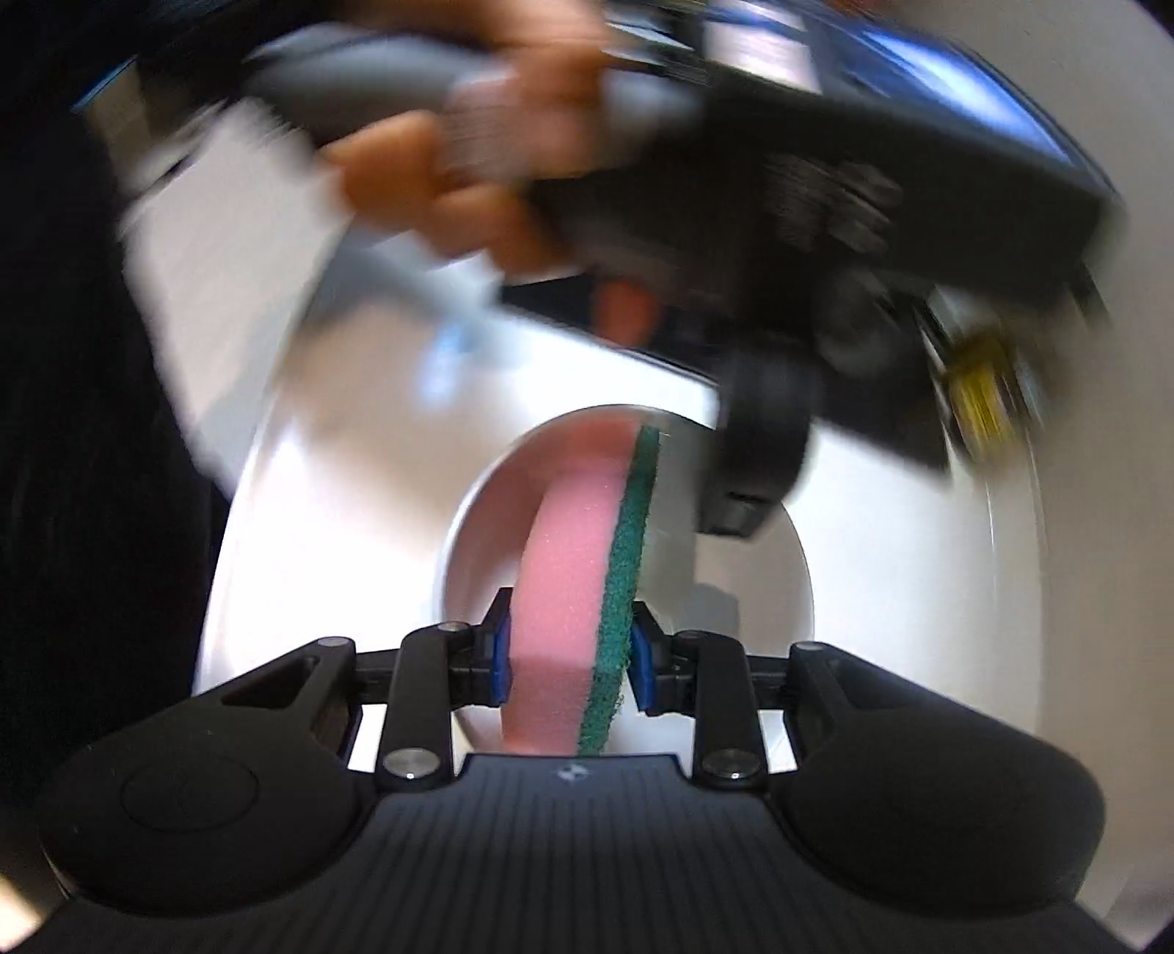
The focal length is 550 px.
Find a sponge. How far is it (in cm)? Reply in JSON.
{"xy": [580, 558], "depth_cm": 12.6}
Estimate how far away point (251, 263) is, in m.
1.105
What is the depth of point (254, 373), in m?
1.054
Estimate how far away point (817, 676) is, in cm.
7.5
